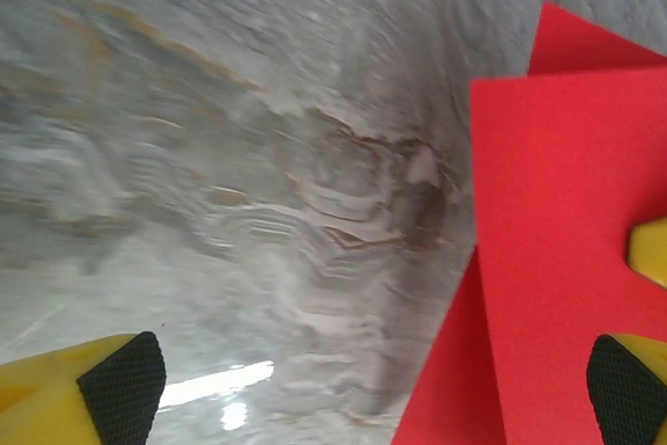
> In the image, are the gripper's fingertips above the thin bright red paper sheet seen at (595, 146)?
No.
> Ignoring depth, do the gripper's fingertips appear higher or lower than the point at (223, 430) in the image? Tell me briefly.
In the image, the gripper's fingertips appear higher than the point at (223, 430).
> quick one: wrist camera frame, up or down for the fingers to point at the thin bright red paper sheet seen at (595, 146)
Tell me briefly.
Shift up, then it points at the thin bright red paper sheet seen at (595, 146).
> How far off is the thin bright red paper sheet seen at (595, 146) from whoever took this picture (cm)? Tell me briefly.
Roughly 15.2 cm.
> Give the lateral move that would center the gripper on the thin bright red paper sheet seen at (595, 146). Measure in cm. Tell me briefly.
I'd say 7.4 cm to the right.
